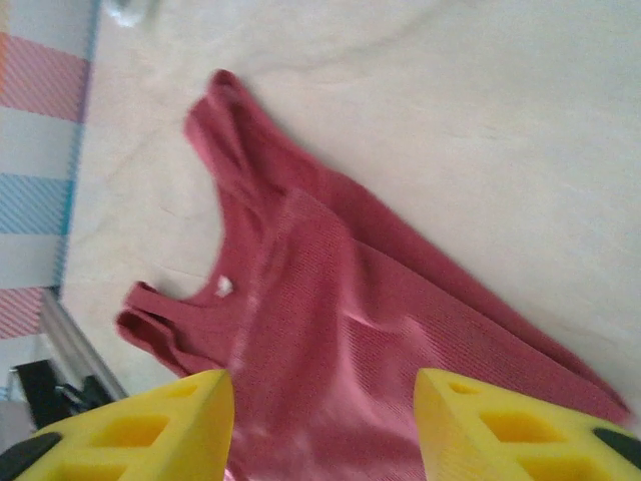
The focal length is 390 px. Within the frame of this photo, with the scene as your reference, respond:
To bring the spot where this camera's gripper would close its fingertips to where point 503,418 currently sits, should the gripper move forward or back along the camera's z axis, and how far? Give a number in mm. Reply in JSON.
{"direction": "back", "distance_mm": 23}

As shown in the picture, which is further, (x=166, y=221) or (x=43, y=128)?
(x=43, y=128)

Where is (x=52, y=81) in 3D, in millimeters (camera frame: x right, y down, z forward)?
(-356, -217, 527)

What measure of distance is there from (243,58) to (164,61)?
0.398 feet

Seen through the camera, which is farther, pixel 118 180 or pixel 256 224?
pixel 118 180

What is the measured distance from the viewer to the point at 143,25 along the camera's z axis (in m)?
0.402

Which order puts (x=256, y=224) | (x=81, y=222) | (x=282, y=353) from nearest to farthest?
1. (x=282, y=353)
2. (x=256, y=224)
3. (x=81, y=222)

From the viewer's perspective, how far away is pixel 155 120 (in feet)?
1.261

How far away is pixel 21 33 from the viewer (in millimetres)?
487

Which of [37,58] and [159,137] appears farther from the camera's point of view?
[37,58]

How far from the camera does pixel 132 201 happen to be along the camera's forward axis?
0.415 meters

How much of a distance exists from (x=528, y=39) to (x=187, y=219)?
280 millimetres

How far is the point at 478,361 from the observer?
16.8 cm

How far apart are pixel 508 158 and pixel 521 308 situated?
0.223 feet

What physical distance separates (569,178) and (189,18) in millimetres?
333

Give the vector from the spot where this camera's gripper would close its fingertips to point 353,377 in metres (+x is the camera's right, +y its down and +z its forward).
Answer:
(0.018, 0.035, 0.109)

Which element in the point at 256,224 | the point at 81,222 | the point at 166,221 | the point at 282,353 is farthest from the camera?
the point at 81,222

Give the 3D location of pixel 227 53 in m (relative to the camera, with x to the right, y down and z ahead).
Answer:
(-0.070, -0.150, 0.311)

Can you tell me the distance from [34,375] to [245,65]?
526 millimetres

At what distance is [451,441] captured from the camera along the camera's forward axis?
0.222 feet

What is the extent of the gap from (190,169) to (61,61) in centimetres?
34.8

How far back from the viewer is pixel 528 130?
0.174 m

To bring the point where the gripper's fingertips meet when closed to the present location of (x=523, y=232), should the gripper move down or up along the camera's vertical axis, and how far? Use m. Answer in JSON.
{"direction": "up", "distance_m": 0.039}

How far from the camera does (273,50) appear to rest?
277 mm

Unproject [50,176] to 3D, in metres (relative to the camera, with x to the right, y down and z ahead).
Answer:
(-0.386, -0.094, 0.567)

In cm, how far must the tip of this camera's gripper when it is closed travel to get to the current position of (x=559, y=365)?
11.8

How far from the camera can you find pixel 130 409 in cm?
7.1
